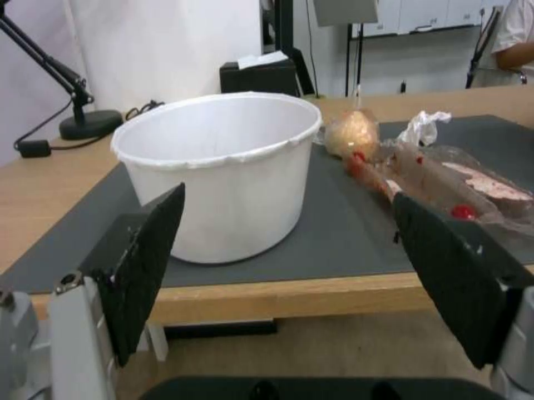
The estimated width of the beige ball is 3.4 inches.
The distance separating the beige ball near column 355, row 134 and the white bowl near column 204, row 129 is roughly 9.5 inches.
